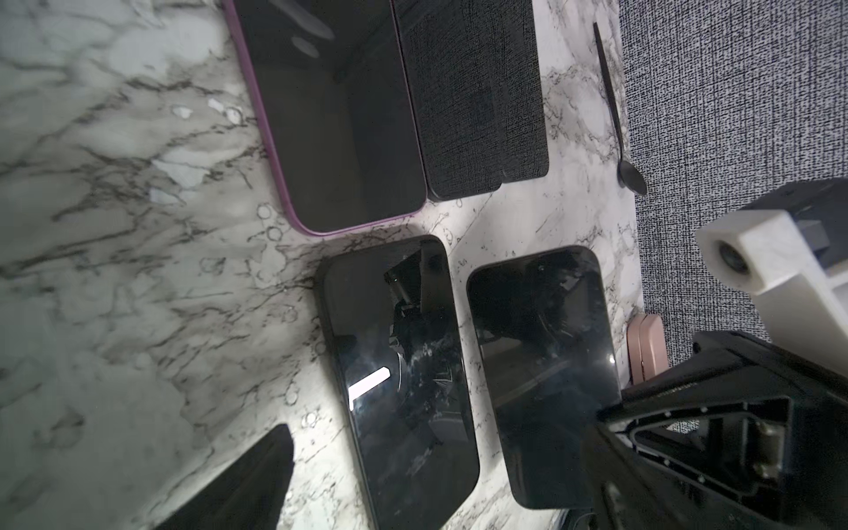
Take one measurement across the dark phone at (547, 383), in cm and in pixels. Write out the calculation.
True size ≈ 6.9 cm
Endpoints: (490, 395), (615, 369)
Size in pixels = √((615 − 490)² + (395 − 369)²) = 128 px
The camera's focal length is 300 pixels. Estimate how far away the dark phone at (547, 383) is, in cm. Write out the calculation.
Distance = focal length × true size / size in pixels = 300 × 6.9 / 128 = 16.2 cm
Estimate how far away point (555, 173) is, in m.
0.275
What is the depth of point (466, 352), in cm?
18.8
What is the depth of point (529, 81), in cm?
22.8
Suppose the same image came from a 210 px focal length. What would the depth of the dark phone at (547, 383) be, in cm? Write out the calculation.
Distance = focal length × true size / size in pixels = 210 × 6.9 / 128 = 11.3 cm
